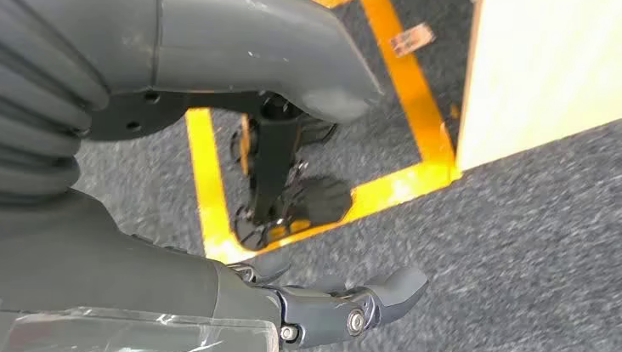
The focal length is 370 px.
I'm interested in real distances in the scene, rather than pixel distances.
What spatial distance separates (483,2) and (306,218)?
53.8 cm

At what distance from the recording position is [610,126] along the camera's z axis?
70.5cm

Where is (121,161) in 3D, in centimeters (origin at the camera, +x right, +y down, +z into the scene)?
(-53.6, -4.2, 106.4)

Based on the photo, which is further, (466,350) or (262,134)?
(466,350)

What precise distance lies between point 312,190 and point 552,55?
509mm

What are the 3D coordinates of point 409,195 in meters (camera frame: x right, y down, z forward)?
(0.214, 0.041, 0.778)

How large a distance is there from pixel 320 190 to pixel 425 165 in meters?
0.24

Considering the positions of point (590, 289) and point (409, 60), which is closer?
point (590, 289)

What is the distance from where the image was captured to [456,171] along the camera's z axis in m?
0.76

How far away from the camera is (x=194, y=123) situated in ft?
3.38

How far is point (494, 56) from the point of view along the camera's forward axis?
464mm

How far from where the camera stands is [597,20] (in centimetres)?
45.3

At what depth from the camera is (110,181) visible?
105.1cm

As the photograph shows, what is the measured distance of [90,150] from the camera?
3.671 ft

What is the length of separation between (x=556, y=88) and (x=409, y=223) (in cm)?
35.7

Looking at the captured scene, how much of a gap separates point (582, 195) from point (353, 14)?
2.329 ft

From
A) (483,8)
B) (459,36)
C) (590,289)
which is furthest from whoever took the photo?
(459,36)

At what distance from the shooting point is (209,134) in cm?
100.1

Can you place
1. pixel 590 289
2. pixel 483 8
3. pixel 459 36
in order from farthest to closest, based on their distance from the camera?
pixel 459 36 → pixel 590 289 → pixel 483 8

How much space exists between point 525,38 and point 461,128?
19.7 cm

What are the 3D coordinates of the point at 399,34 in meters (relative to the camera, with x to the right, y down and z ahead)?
(0.229, -0.363, 0.934)

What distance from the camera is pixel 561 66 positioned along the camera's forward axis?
51.8 cm
